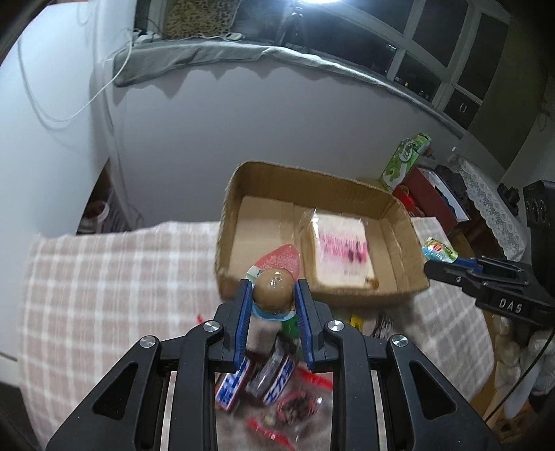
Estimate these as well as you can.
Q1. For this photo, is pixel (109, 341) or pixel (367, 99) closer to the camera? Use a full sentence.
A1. Comparing pixel (109, 341) and pixel (367, 99), the smaller distance from the camera belongs to pixel (109, 341).

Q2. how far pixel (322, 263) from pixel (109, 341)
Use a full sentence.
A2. The real-world distance between pixel (322, 263) and pixel (109, 341) is approximately 25.4 centimeters.

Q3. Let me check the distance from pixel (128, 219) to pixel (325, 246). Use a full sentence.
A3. As the crow flies, pixel (128, 219) to pixel (325, 246) is 82.1 centimeters.

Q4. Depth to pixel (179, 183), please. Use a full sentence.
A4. Along the camera's viewing axis, pixel (179, 183) is 68.2 centimeters out.

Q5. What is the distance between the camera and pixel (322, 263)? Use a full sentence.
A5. Along the camera's viewing axis, pixel (322, 263) is 22.6 centimeters out.

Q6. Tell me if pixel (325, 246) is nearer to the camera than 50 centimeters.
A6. Yep.

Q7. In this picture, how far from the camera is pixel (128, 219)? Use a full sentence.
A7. Judging by eye, pixel (128, 219) is 72.8 centimeters from the camera.

